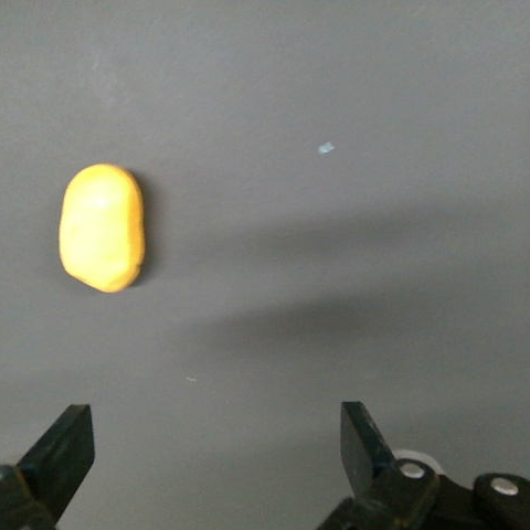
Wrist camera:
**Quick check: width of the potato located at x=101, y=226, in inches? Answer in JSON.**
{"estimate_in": 2.4}

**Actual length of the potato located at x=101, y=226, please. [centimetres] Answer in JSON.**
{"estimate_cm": 9.5}

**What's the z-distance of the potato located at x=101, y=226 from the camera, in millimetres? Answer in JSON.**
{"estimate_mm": 305}

